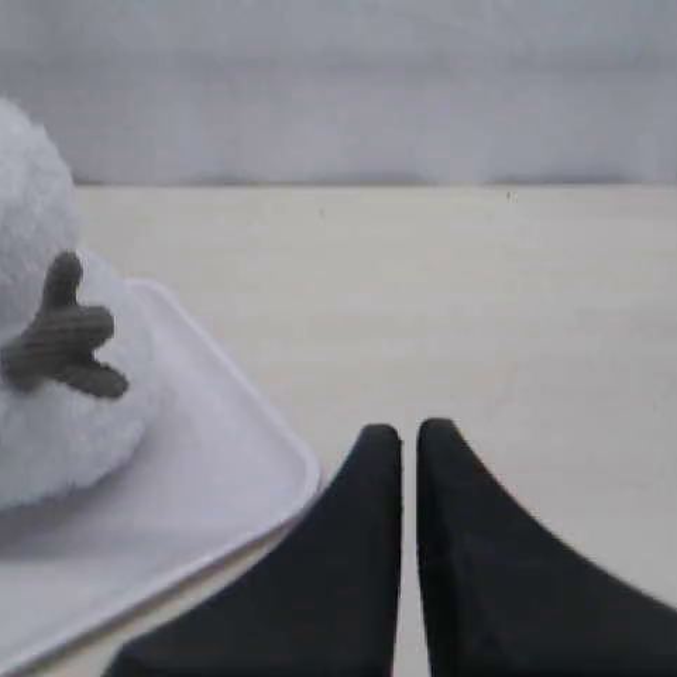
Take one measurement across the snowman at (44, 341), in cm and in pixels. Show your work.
True size ≈ 17.2 cm
Opposite edges: (44, 129), (44, 498)
Apparent size = 498 - 129 = 369 px
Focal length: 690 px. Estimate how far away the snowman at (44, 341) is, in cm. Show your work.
Depth = focal length * true size / apparent size = 690 * 17.2 / 369 = 32.2 cm
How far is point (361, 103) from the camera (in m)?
0.65
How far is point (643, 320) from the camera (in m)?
0.50
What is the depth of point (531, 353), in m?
0.47
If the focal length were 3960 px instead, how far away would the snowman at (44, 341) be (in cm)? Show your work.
Depth = focal length * true size / apparent size = 3960 * 17.2 / 369 = 184.6 cm
